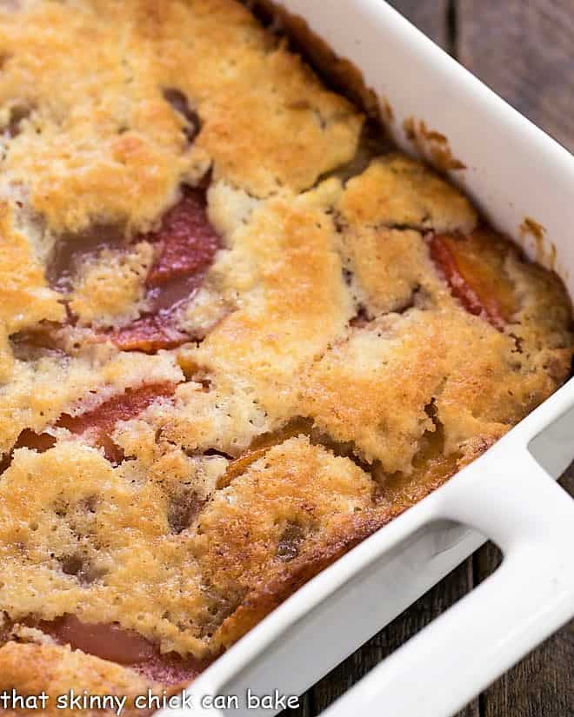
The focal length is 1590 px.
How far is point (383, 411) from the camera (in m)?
0.51
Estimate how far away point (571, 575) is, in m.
0.44
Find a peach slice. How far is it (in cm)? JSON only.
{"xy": [477, 274], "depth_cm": 54.3}
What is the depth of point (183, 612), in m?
0.48
